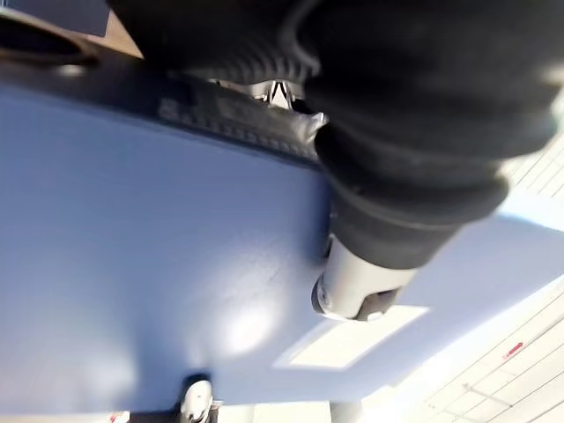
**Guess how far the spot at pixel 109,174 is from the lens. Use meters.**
0.070 meters

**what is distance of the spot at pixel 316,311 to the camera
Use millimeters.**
124 millimeters

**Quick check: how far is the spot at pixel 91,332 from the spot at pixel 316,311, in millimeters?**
101 millimeters

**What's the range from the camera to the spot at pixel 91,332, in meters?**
0.119 meters

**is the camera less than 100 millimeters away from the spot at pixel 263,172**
yep

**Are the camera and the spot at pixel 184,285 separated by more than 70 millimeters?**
yep

